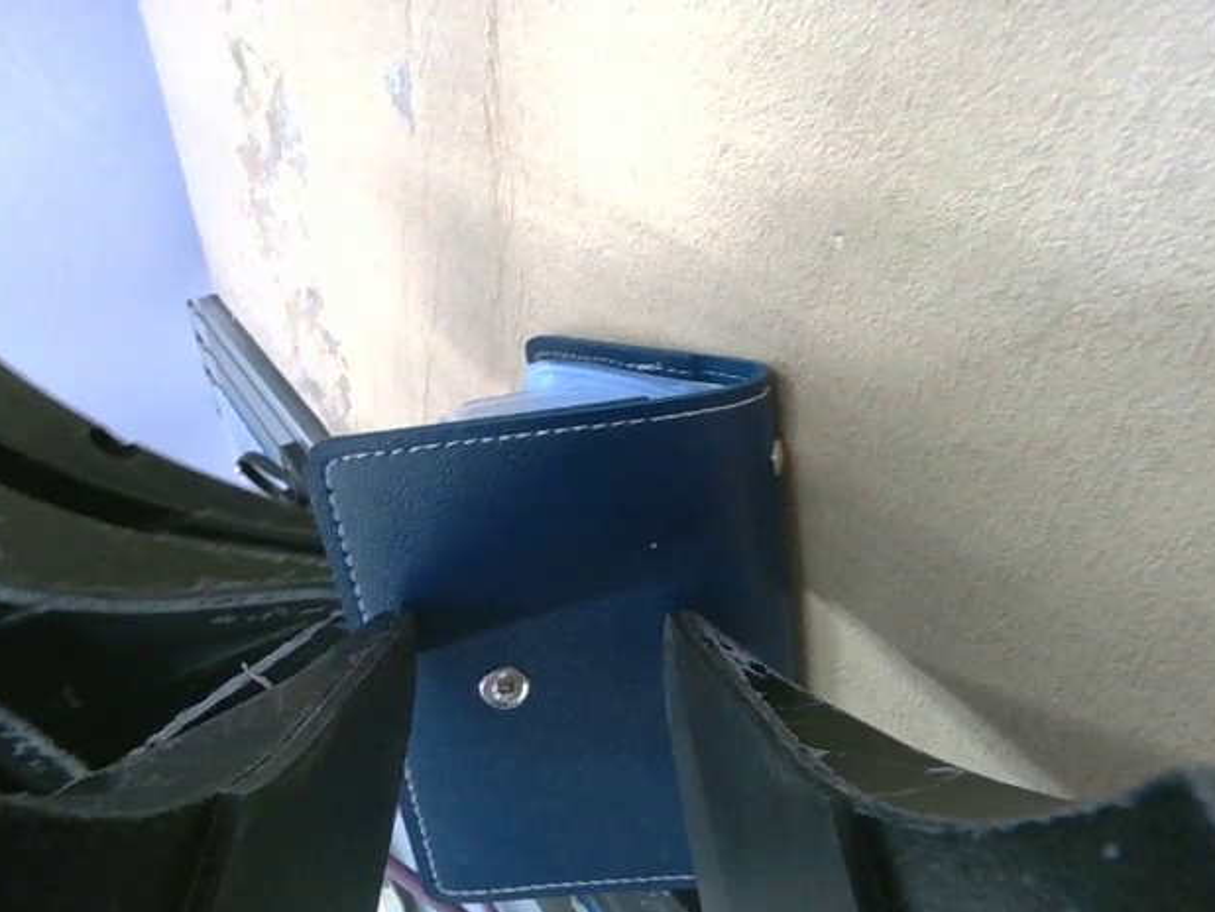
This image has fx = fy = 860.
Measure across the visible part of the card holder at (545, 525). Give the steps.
Physical span ≈ 12.1 cm
Edge pixels: (533, 341), (581, 891)
Apparent span = sqrt((581 - 533)^2 + (891 - 341)^2) = 552 px
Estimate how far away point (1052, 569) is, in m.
0.112
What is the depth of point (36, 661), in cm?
14.2
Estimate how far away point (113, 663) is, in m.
0.152
